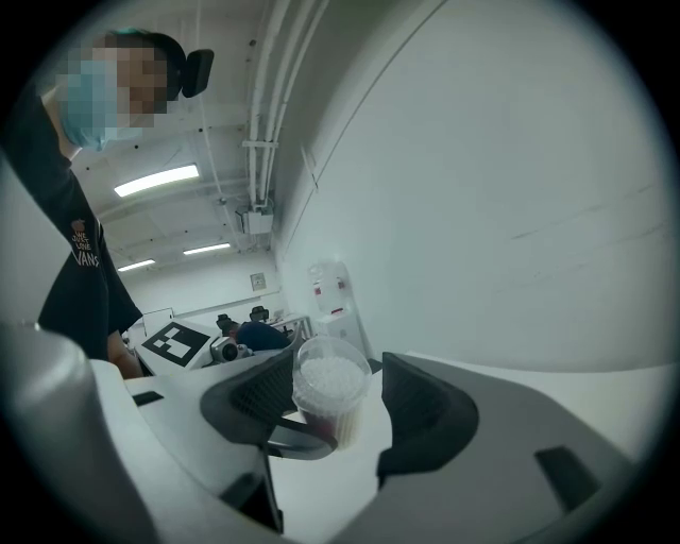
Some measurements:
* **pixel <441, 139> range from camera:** 47.4 centimetres
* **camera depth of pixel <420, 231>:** 68.2 centimetres
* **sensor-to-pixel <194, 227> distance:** 284.8 centimetres
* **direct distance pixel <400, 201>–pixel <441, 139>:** 34.0 centimetres
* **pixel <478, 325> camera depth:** 50.2 centimetres
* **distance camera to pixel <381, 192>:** 82.5 centimetres
